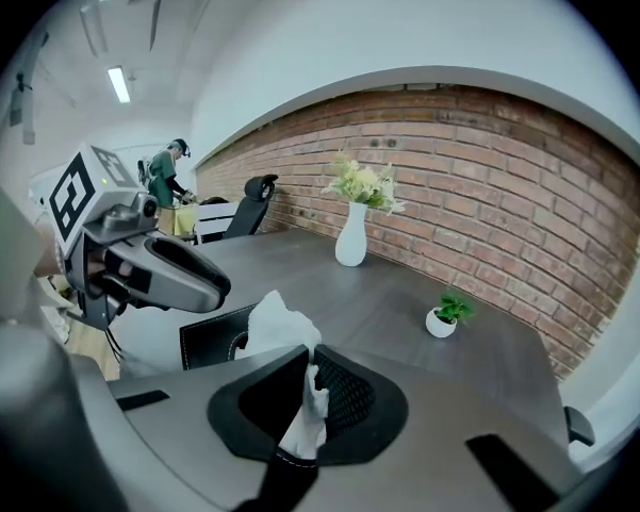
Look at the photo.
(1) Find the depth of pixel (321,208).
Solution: Maybe 32.4 in.
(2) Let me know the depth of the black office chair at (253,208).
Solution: The camera is 32.9 in from the black office chair at (253,208).
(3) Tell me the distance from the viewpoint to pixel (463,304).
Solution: The depth is 10.2 in.
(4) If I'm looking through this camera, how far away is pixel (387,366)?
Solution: It's roughly 2.8 in from the lens.
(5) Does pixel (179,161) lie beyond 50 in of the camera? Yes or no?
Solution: yes
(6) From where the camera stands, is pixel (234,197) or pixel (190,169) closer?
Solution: Pretty sure it's pixel (234,197).
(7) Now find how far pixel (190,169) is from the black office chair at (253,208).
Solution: The distance is about 135.3 in.
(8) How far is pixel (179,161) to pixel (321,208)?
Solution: Around 151.5 in.
